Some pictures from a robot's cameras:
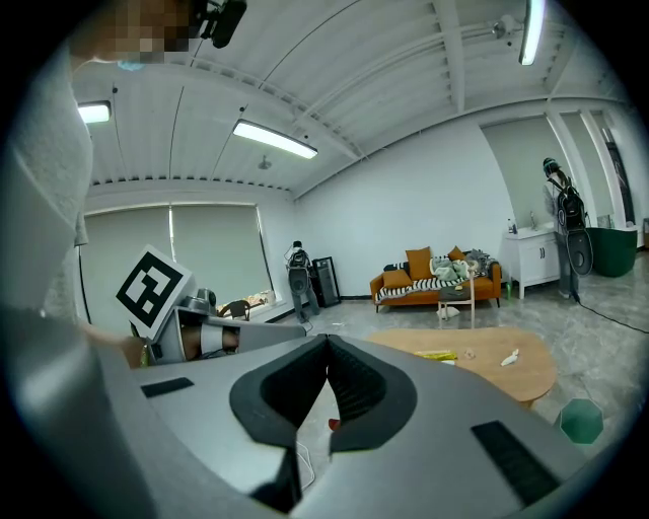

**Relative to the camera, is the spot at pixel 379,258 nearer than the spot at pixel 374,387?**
no

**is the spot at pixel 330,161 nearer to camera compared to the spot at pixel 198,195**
no

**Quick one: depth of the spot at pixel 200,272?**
around 2.19 m

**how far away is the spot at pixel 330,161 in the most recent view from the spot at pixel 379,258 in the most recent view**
around 2.15 m

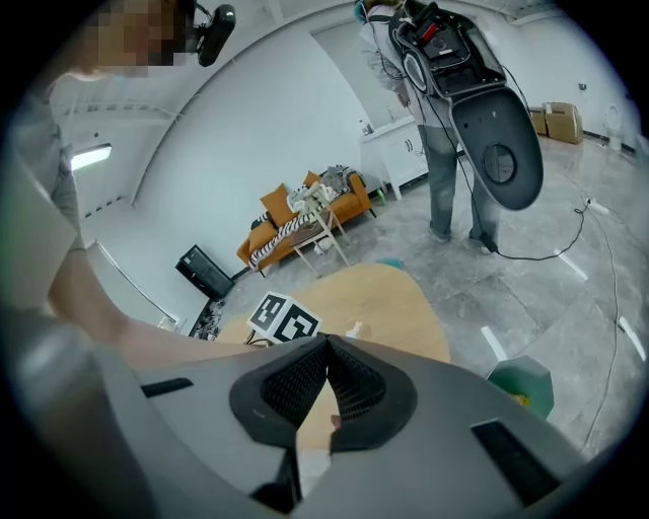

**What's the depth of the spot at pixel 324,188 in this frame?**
around 1.64 m

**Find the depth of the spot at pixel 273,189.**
around 1.94 m

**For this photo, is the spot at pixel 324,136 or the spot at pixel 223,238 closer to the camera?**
the spot at pixel 324,136

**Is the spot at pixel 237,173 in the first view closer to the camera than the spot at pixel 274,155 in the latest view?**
no

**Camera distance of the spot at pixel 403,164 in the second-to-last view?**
around 2.17 m

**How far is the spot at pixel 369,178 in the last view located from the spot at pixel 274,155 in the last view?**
around 1.31 m

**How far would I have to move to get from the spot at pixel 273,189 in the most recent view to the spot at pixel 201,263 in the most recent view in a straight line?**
around 1.84 m

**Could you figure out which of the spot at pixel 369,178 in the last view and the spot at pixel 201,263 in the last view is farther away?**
the spot at pixel 201,263 in the last view

